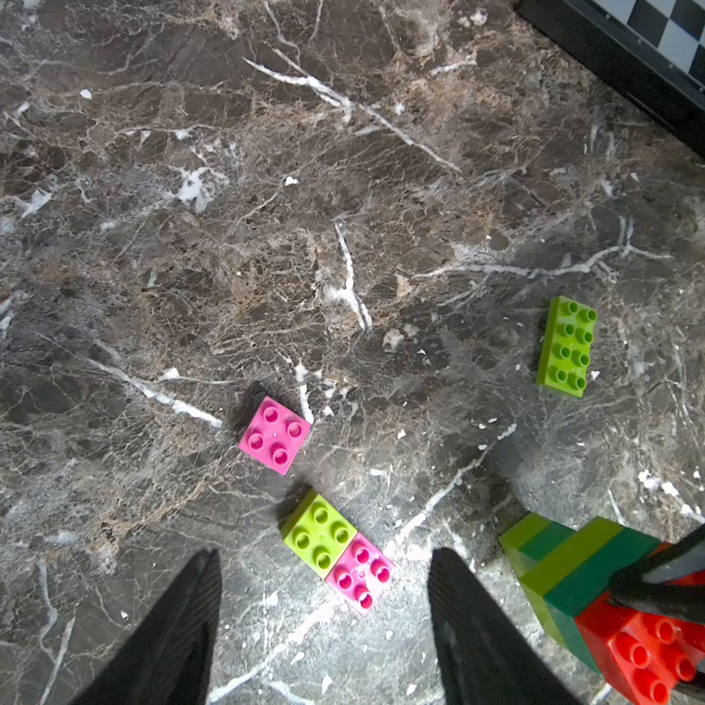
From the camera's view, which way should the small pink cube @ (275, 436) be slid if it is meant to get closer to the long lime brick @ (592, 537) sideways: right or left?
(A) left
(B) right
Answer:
B
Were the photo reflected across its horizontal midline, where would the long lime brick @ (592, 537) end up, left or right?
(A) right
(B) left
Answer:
A
